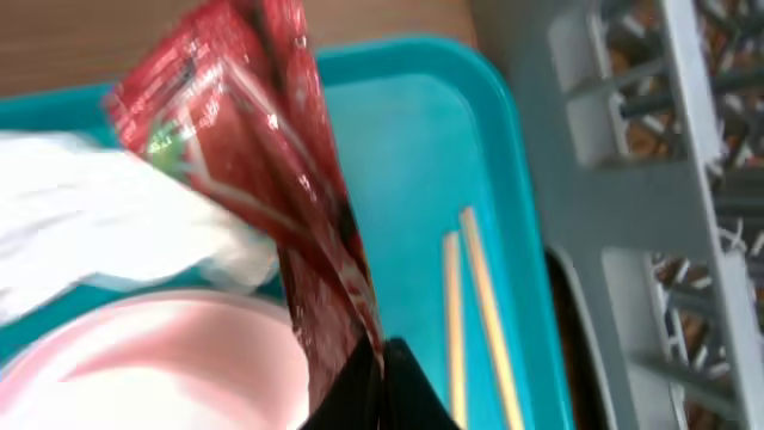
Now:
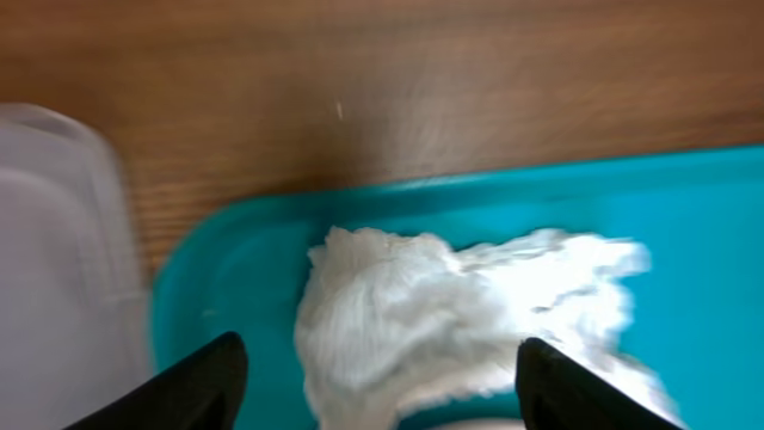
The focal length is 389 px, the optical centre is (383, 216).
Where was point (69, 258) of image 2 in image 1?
out of view
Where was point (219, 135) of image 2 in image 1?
out of view
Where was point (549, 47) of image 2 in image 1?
out of view
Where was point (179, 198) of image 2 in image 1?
out of view
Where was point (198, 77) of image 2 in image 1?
out of view
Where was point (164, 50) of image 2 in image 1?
out of view
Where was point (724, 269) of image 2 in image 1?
[379, 157]
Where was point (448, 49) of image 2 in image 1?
out of view
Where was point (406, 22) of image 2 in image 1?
out of view
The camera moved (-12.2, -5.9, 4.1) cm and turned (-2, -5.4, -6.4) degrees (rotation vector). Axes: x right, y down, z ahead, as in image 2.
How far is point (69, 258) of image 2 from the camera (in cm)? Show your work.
Same point in image 1: out of view, so can't triangulate
Depth ≈ 14.3 cm
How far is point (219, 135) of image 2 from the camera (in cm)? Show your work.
Same point in image 1: out of view, so can't triangulate
Depth ≈ 14.7 cm
